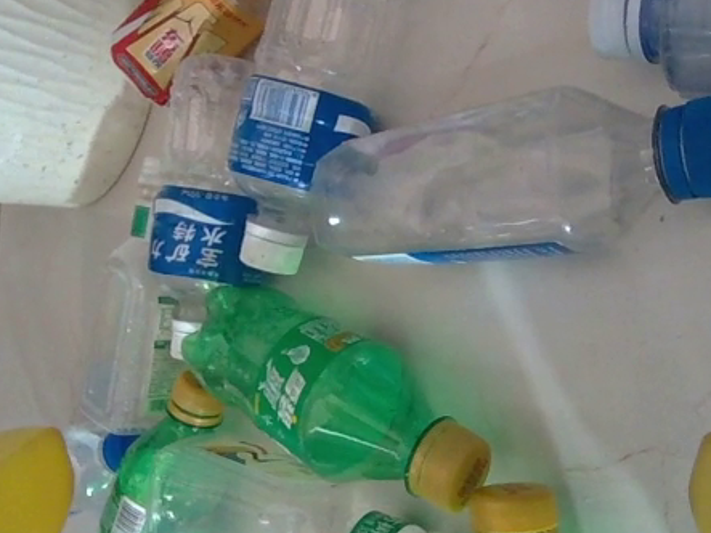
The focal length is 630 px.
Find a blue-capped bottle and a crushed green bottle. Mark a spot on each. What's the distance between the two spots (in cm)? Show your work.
Blue-capped bottle: pixel (313, 90), depth ≈ 27.6 cm
Crushed green bottle: pixel (331, 392), depth ≈ 24.8 cm
Offset across the image ≈ 12.5 cm
Depth offset = 27.6 − 24.8 = 2.8 cm
Distance = √(offset across the image² + depth offset²) = √(12.5² + 2.8²) = 12.8 cm
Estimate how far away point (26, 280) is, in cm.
60.5
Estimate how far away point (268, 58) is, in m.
0.285
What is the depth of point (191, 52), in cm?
36.4
